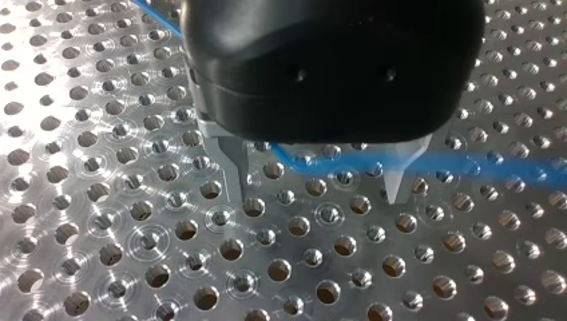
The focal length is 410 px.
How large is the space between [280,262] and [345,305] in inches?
1.15

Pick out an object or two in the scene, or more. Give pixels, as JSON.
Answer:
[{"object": "blue cable", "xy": [482, 163]}]

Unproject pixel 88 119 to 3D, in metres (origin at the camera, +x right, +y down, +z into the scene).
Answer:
(-0.091, -0.024, 0.186)

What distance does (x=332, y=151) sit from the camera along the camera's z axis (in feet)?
0.610

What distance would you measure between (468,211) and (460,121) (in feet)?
0.164

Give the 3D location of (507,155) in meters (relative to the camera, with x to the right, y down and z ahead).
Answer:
(0.103, -0.008, 0.191)

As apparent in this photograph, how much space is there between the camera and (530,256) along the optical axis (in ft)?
0.546

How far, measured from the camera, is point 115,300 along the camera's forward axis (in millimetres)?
147

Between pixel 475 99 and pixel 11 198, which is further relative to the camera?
pixel 475 99

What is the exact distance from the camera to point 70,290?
0.147m

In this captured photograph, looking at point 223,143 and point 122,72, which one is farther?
point 122,72

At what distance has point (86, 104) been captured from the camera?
7.51 inches

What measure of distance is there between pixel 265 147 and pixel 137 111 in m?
0.063

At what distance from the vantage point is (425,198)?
0.177 metres

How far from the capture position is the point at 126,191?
169mm

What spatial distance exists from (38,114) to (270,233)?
12.1 centimetres

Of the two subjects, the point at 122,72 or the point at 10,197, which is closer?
the point at 10,197

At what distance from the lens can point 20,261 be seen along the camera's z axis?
152mm
